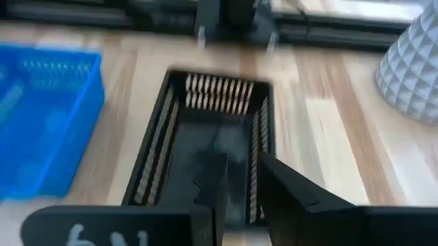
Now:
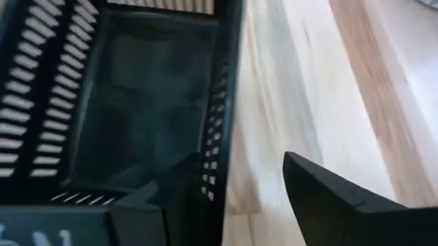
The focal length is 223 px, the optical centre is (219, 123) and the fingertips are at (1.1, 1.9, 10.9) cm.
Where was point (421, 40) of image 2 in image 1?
[402, 140]
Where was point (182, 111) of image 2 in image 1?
[233, 166]
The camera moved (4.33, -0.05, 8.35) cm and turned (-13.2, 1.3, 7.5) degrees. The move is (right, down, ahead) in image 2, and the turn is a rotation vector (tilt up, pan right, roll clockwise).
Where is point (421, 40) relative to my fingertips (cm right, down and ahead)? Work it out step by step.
Match in image 1: (402, 140)
Lens distortion: small
Corrected for the turn = (402, 140) rotated by (13.2, -1.3, -7.5) degrees = (395, 65)
Parallax in x = 395 − 421 = -26 px
Pixels from centre = 395 − 219 = 176 px
Depth = (focal length × move right − pixels from centre × move ahead) ÷ parallax = (223 × 4.33 − 176 × 8.35) ÷ (-26) = (965.59 − 1469.6) ÷ (-26) = -504.01 ÷ (-26) = 19.4 cm
Right of the camera ≈ 17.9 cm
Down from the camera ≈ -7.4 cm
From the fingertips = (right, down, depth) − fingertips = (17.9, -7.4, 19.4) − (1.1, 1.9, 10.9) = (16.8, -9.3, 8.5) cm
Between the fingers? no
